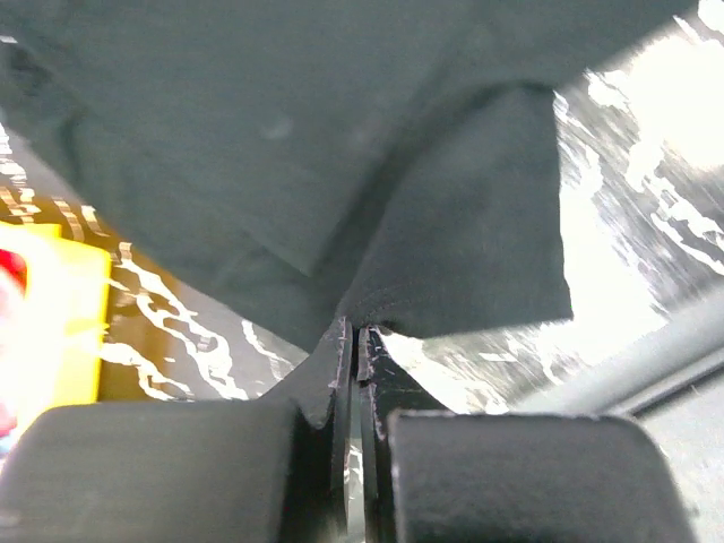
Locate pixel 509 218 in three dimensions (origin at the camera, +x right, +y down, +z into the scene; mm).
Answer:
(81, -31, 244)

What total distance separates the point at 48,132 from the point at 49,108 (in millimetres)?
16

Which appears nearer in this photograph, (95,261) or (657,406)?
(657,406)

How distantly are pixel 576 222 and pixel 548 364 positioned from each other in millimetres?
83

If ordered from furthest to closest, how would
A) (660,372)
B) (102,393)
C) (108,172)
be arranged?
1. (102,393)
2. (108,172)
3. (660,372)

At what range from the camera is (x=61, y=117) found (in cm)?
28.5

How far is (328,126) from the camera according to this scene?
0.848 ft

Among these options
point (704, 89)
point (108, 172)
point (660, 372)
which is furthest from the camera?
point (108, 172)

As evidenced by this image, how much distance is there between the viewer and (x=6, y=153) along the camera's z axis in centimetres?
30.9

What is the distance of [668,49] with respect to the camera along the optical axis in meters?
0.220

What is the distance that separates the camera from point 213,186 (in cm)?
27.9

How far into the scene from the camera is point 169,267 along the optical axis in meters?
0.294

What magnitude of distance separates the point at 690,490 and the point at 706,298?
11.0 cm

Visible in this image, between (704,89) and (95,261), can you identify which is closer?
(704,89)

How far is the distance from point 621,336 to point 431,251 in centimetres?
11.6

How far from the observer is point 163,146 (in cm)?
28.0

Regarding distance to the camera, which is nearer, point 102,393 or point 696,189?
point 696,189

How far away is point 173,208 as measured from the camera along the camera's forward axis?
286mm

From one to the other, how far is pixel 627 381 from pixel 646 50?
17.7cm

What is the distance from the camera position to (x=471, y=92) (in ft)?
0.785

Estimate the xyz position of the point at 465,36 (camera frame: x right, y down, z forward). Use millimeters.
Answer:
(55, -129, 237)

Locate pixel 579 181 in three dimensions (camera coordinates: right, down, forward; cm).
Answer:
(11.7, -5.1, 23.7)

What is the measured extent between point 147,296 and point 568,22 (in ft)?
0.998
